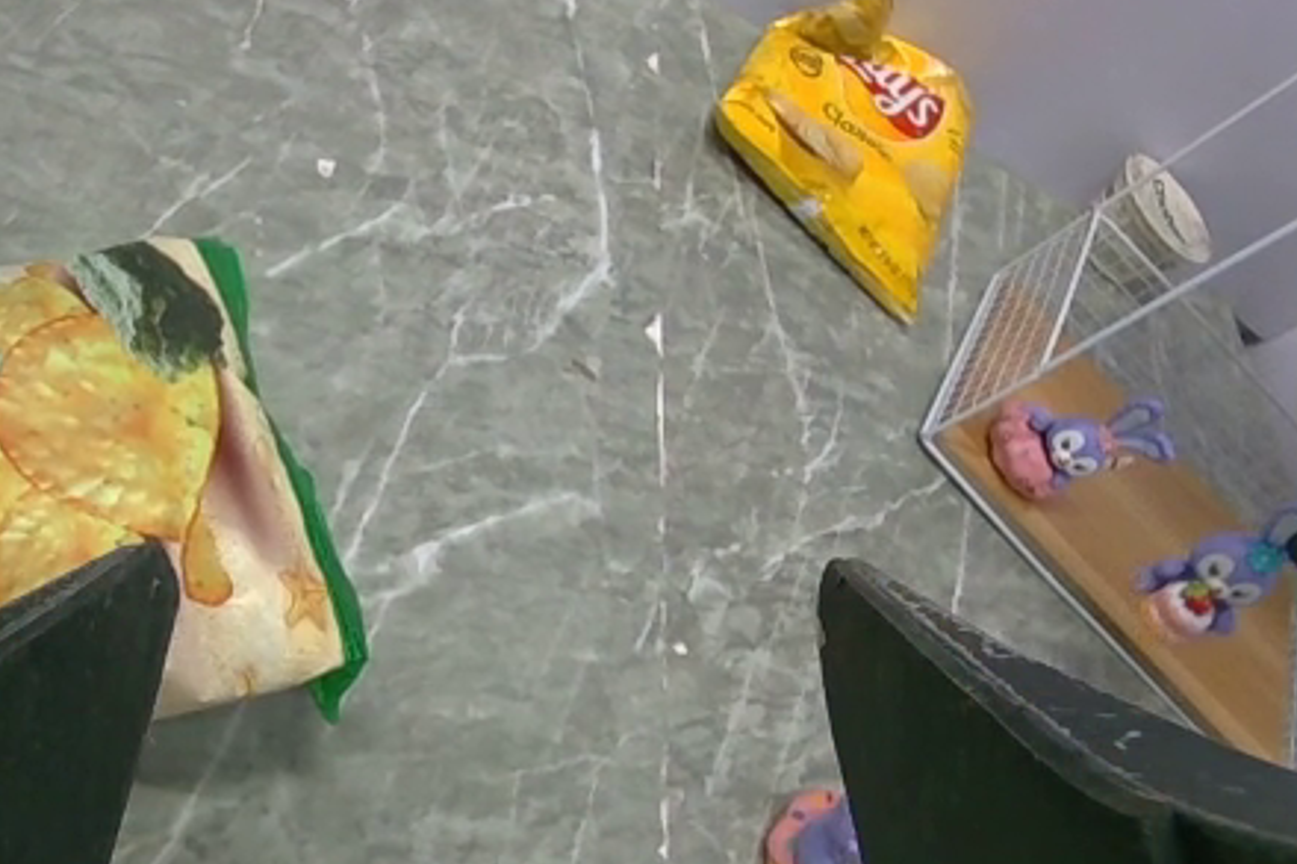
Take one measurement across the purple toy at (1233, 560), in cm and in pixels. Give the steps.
Physical span: about 3.3 cm
Endpoints: (1219, 534), (1254, 599)
Apparent span = sqrt((1254 - 1219)^2 + (599 - 534)^2) = 74 px
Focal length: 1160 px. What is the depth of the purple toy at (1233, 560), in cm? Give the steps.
Distance from the camera = focal length * physical span / apparent span = 1160 * 3.3 / 74 = 51.7 cm
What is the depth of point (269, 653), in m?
0.32
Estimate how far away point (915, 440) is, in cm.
64.3
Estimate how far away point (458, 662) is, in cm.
43.1
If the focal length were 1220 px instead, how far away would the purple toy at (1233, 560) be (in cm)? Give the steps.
Distance from the camera = focal length * physical span / apparent span = 1220 * 3.3 / 74 = 54.4 cm
